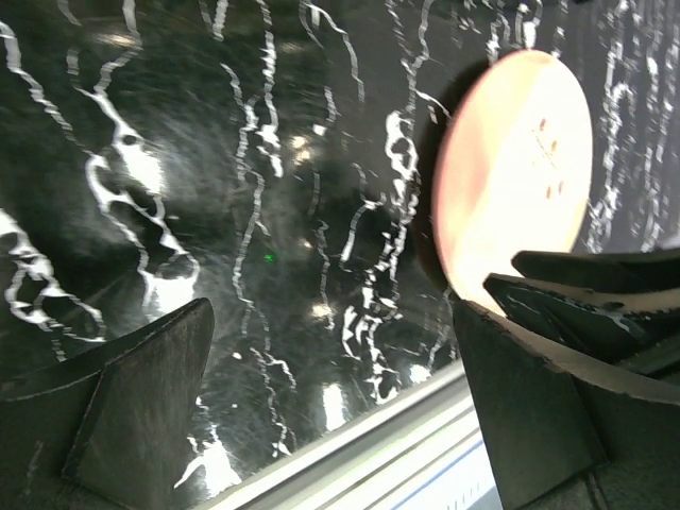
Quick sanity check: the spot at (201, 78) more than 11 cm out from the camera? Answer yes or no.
Yes

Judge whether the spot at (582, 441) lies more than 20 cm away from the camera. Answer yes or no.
No

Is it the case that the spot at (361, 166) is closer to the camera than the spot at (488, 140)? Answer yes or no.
Yes

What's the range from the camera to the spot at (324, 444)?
28.4 cm

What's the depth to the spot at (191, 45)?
18.3 cm

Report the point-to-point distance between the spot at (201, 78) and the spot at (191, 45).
1.4 cm

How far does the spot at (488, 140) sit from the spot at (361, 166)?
11.5 cm

